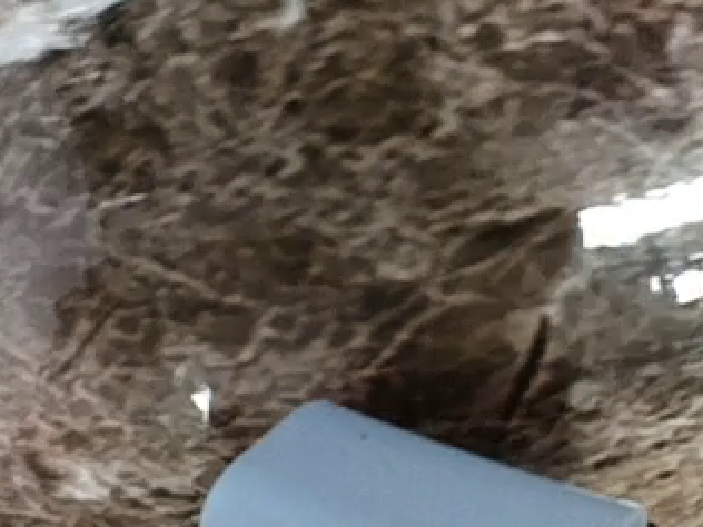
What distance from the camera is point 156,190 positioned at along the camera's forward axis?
0.291 feet

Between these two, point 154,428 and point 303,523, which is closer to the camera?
point 303,523

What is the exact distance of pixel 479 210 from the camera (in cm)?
8.9

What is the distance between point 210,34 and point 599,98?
0.146ft

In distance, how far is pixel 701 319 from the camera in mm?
94

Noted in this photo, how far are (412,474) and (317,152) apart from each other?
0.038 metres

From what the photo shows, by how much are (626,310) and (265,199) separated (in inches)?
1.87

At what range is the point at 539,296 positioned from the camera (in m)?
0.093

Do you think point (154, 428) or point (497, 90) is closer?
point (497, 90)

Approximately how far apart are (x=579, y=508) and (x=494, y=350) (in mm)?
25

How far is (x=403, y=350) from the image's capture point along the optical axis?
0.318ft

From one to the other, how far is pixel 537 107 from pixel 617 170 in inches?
0.50

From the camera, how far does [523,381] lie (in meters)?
0.099

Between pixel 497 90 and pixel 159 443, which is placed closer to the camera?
pixel 497 90

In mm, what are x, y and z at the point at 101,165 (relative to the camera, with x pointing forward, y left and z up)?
(88, 30, 11)

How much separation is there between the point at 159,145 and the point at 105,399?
38mm

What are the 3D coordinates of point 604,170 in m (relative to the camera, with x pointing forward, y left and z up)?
(0.086, -0.030, 0.011)

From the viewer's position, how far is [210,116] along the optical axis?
3.34 inches

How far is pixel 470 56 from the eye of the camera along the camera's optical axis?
81 millimetres

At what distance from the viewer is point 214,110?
84mm

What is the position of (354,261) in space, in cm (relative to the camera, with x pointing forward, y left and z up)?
(9.2, 0.0, 0.0)
